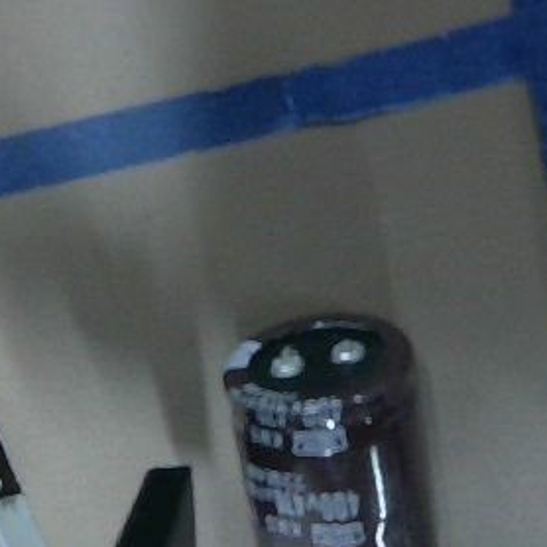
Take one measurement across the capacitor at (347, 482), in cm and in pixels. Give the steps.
Actual size ≈ 2.9 cm
Edges: (248, 494), (428, 473)
Size in the image = √((428 - 248)² + (494 - 473)²) = 181 px
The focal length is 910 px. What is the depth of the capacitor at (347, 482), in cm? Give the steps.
Depth = focal length × actual size / size in the image = 910 × 2.9 / 181 = 14.6 cm
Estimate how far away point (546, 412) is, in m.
0.16
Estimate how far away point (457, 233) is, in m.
0.15
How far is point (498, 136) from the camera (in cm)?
14.9
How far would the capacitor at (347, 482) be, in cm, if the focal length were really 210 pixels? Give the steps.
Depth = focal length × actual size / size in the image = 210 × 2.9 / 181 = 3.4 cm
